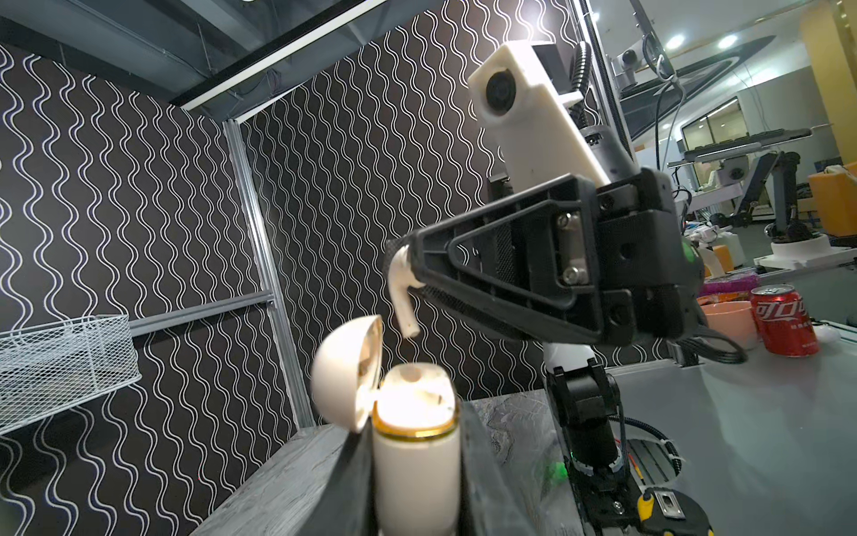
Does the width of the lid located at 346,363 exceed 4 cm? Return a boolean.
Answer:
false
